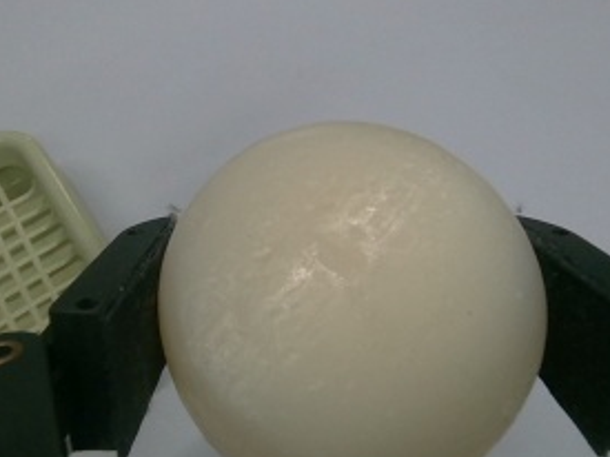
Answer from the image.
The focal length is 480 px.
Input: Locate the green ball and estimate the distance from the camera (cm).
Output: I can't spot any green ball.
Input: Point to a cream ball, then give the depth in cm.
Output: (351, 296), 6.9 centimeters
